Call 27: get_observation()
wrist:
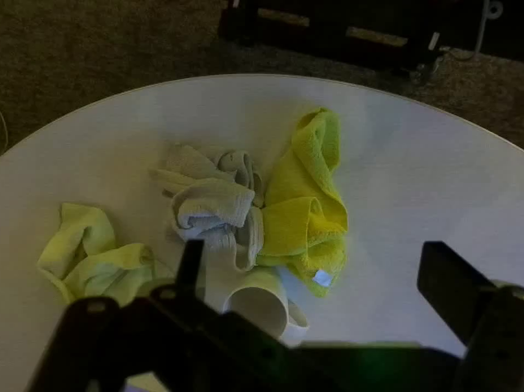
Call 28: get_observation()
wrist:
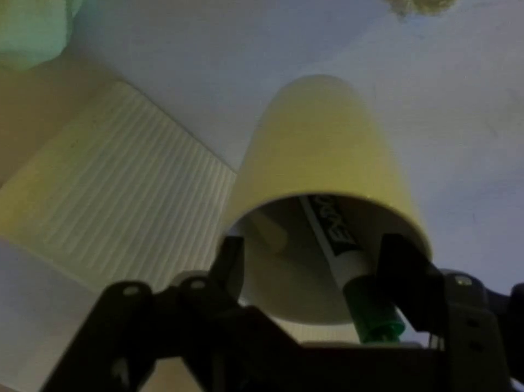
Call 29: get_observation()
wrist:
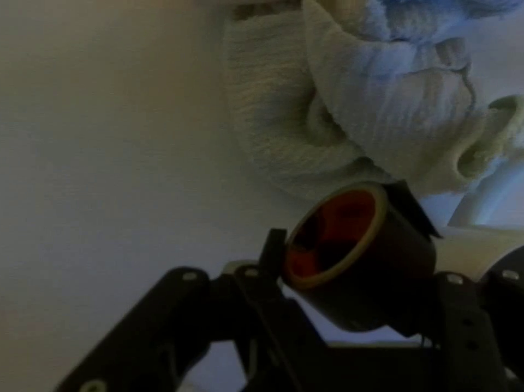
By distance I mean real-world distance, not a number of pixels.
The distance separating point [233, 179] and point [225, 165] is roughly 10 mm.
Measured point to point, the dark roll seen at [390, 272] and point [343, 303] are 17 mm apart.
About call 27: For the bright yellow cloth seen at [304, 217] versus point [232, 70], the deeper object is point [232, 70].
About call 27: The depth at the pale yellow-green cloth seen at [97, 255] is 560 mm.
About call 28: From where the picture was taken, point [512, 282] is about 384 mm away.
